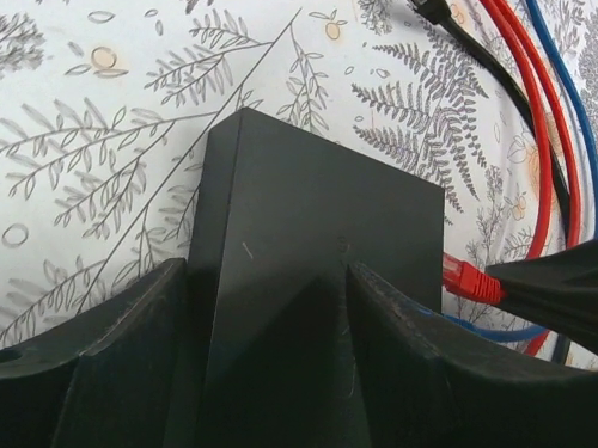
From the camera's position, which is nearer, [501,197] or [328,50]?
[328,50]

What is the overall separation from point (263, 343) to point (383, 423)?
44 millimetres

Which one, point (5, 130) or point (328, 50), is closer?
point (5, 130)

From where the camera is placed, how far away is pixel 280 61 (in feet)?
0.62

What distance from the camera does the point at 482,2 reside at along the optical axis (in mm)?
285

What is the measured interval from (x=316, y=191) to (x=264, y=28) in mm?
78

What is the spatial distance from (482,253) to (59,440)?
9.39 inches

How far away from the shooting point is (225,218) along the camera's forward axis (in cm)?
13.5

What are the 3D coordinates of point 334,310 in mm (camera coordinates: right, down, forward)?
(11, 28, 153)

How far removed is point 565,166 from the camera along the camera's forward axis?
13.03 inches

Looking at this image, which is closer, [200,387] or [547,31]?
[200,387]

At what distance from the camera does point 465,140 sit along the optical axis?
26.4cm

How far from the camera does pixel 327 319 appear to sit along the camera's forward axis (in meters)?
0.15

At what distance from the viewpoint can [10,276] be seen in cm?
12.2

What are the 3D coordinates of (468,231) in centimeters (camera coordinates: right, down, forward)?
(9.0, 0.4, 25.4)

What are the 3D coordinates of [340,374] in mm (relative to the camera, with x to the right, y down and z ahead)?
(13, 48, 151)

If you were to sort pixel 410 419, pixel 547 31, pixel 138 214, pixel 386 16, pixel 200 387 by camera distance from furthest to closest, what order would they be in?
pixel 547 31 > pixel 386 16 > pixel 138 214 > pixel 200 387 > pixel 410 419

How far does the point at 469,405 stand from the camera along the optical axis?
6.1cm

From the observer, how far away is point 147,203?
0.15 m

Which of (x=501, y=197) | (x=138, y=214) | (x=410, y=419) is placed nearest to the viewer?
(x=410, y=419)

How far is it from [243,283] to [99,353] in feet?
0.20

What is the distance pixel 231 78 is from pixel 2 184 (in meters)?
0.09

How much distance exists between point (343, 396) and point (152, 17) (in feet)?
0.47
